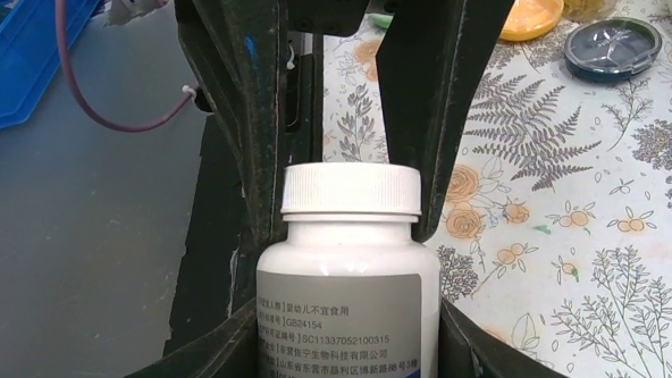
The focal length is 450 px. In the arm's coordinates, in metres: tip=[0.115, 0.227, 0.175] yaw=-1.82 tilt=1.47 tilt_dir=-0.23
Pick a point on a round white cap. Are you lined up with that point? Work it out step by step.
Round white cap: pixel (341, 186)
Spot straight below the gripper: (351, 305)
Offset right in the picture: about 0.012 m (measured parallel to the ground, though from here the point appears left of the landing spot)
Offset up in the picture: about 0.003 m
Picture right, in the arm's axes = (cos(yaw), sin(yaw)) = (cos(-1.82), sin(-1.82)) = (-0.247, -0.969)
Picture up, in the arm's axes = (-sin(yaw), cos(yaw)) = (0.969, -0.247)
Move = offset right * picture right + offset up * picture up = 0.012 * (-0.247, -0.969) + 0.003 * (0.969, -0.247) = (0.000, -0.012) m
Goal = tip + move = (0.115, 0.227) + (0.000, -0.012) = (0.115, 0.215) m
Length of the move = sqrt(0.000^2 + (-0.012)^2) = 0.012 m
Lined up (within 0.02 m)? 0.012 < 0.02, so yes
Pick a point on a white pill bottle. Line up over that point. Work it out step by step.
White pill bottle: pixel (349, 294)
Spot straight below the gripper: (351, 305)
Offset right in the picture: about 0.011 m
Offset up in the picture: about -0.020 m (measured parallel to the ground, though from here the point appears above the landing spot)
Picture right, in the arm's axes = (cos(yaw), sin(yaw)) = (cos(-1.82), sin(-1.82)) = (-0.247, -0.969)
Picture up, in the arm's axes = (-sin(yaw), cos(yaw)) = (0.969, -0.247)
Move = offset right * picture right + offset up * picture up = 0.011 * (-0.247, -0.969) + (-0.020) * (0.969, -0.247) = (-0.022, -0.006) m
Goal = tip + move = (0.115, 0.227) + (-0.022, -0.006) = (0.093, 0.221) m
Length of the move = sqrt((-0.022)^2 + (-0.006)^2) = 0.023 m
Lined up before the move (within 0.02 m)? 0.023 >= 0.02, so no
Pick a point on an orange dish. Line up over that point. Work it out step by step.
Orange dish: pixel (538, 7)
Spot straight below the gripper: (351, 305)
Offset right in the picture: about 0.154 m
Offset up in the picture: about 0.375 m
Picture right, in the arm's axes = (cos(yaw), sin(yaw)) = (cos(-1.82), sin(-1.82)) = (-0.247, -0.969)
Picture up, in the arm's axes = (-sin(yaw), cos(yaw)) = (0.969, -0.247)
Move = offset right * picture right + offset up * picture up = 0.154 * (-0.247, -0.969) + 0.375 * (0.969, -0.247) = (0.325, -0.242) m
Goal = tip + move = (0.115, 0.227) + (0.325, -0.242) = (0.440, -0.015) m
Length of the move = sqrt(0.325^2 + (-0.242)^2) = 0.405 m
Lined up before the move (within 0.02 m)? 0.405 >= 0.02, so no
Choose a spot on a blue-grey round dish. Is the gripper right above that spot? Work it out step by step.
Blue-grey round dish: pixel (613, 49)
Spot straight below the gripper: (351, 305)
Offset right in the picture: about 0.199 m
Offset up in the picture: about 0.293 m
Picture right, in the arm's axes = (cos(yaw), sin(yaw)) = (cos(-1.82), sin(-1.82)) = (-0.247, -0.969)
Picture up, in the arm's axes = (-sin(yaw), cos(yaw)) = (0.969, -0.247)
Move = offset right * picture right + offset up * picture up = 0.199 * (-0.247, -0.969) + 0.293 * (0.969, -0.247) = (0.235, -0.265) m
Goal = tip + move = (0.115, 0.227) + (0.235, -0.265) = (0.350, -0.038) m
Length of the move = sqrt(0.235^2 + (-0.265)^2) = 0.354 m
Lined up (within 0.02 m)? 0.354 >= 0.02, so no
